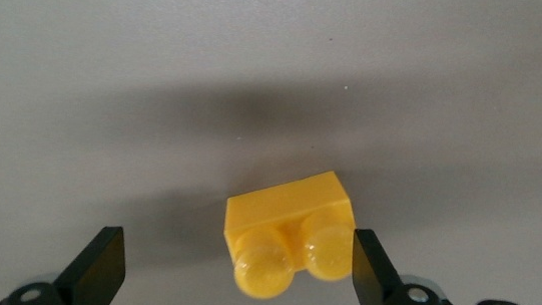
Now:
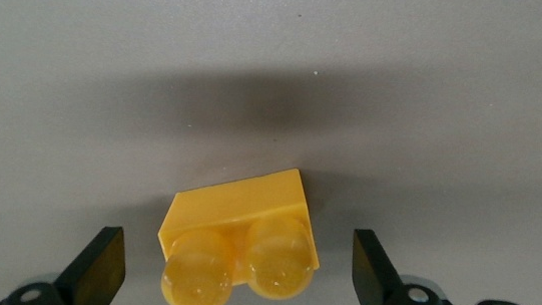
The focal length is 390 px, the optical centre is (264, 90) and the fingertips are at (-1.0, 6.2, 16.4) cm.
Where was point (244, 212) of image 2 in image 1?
[295, 209]
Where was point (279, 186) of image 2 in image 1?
[320, 186]
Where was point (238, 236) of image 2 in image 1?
[293, 230]
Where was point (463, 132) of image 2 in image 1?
[474, 132]
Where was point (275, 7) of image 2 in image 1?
[304, 29]
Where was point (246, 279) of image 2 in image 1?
[306, 265]
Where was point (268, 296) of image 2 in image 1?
[325, 279]
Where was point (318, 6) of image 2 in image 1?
[345, 29]
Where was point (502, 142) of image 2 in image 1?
[507, 139]
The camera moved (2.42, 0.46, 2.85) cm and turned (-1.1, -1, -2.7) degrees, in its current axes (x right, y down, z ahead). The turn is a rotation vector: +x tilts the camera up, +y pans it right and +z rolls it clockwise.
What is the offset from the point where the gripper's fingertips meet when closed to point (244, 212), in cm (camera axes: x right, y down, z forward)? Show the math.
Match in image 1: (295, 209)
Lens distortion: small
With the camera's turn undone = (295, 209) rotated by (1.1, 1, 2.7) degrees = (296, 203)
Shift in x = 296 - 244 = 52 px
Pixels from centre = 296 - 264 = 32 px
Depth = (focal length * move right - pixels from centre * move ahead) / shift = (390 * 2.42 - 32 * 2.85) / 52 = (943.8 - 91.2) / 52 = 852.6 / 52 = 16.4 cm
Right of the camera = (x - centre x) * depth / focal length = (244 - 264) * 16.4 / 390 = -0.8 cm
Down from the camera = (y - centre y) * depth / focal length = (212 - 90) * 16.4 / 390 = 5.1 cm
From the fingertips = (right, down, depth) - fingertips = (-0.8, 5.1, 16.4) - (-1.0, 6.2, 16.4) = (0.2, -1.1, 0.0) cm
Is that point where the fingertips would close? maybe
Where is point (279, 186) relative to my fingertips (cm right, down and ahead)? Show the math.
Match in image 1: (320, 186)
Lens distortion: small
With the camera's turn undone = (320, 186) rotated by (1.1, 1, 2.7) degrees = (322, 181)
Shift in x = 322 - 279 = 43 px
Pixels from centre = 322 - 264 = 58 px
Depth = (focal length * move right - pixels from centre * move ahead) / shift = (390 * 2.42 - 58 * 2.85) / 43 = (943.8 - 165.3) / 43 = 778.5 / 43 = 18.1 cm
Right of the camera = (x - centre x) * depth / focal length = (279 - 264) * 18.1 / 390 = 0.7 cm
Down from the camera = (y - centre y) * depth / focal length = (186 - 90) * 18.1 / 390 = 4.5 cm
From the fingertips = (right, down, depth) - fingertips = (0.7, 4.5, 18.1) - (-1.0, 6.2, 16.4) = (1.7, -1.7, 1.7) cm
Is that point where the fingertips would close? no
